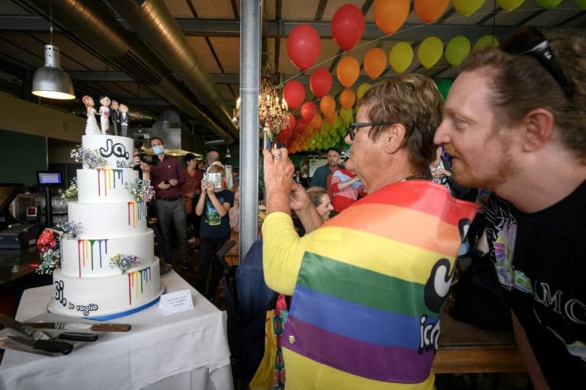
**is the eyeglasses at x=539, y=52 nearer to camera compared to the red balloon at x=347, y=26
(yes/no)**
Yes.

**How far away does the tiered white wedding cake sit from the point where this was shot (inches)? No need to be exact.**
45

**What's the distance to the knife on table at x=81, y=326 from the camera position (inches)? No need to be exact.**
40

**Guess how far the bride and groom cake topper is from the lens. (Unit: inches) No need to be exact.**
48

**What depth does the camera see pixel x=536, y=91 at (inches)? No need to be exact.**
25

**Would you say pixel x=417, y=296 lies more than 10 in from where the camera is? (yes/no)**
Yes.

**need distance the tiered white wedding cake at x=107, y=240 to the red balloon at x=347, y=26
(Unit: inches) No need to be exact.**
80

